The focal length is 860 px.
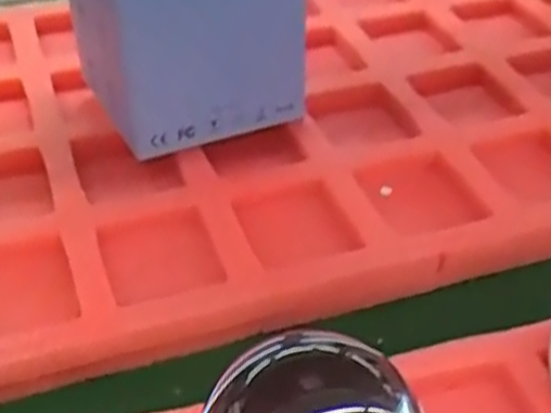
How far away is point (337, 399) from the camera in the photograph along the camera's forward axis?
0.275 m

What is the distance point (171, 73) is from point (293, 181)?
8.4 cm

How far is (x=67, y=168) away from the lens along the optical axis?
46.9 centimetres

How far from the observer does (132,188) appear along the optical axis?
1.549 ft

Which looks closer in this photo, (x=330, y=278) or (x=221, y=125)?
(x=330, y=278)

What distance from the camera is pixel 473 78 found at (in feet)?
1.835

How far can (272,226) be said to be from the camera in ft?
1.400

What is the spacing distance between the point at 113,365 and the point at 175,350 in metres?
0.029

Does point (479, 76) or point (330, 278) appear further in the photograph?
point (479, 76)

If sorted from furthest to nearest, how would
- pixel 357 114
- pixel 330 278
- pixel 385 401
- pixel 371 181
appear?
pixel 357 114, pixel 371 181, pixel 330 278, pixel 385 401

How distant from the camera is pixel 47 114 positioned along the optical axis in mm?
512

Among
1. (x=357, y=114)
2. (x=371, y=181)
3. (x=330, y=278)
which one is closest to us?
(x=330, y=278)

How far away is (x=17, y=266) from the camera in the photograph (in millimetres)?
411

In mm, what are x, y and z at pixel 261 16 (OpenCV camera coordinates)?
(-7, -95, 440)

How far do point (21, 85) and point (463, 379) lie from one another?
33.2 cm

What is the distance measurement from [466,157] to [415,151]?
1.11 inches

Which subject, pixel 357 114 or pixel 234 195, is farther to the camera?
pixel 357 114

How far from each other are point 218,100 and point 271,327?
134 millimetres

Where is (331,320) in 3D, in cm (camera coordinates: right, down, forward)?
(2.8, 5.6, 41.8)

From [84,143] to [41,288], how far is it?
116mm

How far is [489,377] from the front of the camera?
13.70 inches

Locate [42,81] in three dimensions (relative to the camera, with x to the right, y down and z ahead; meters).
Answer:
(-0.144, -0.077, 0.545)

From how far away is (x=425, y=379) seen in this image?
1.135 ft
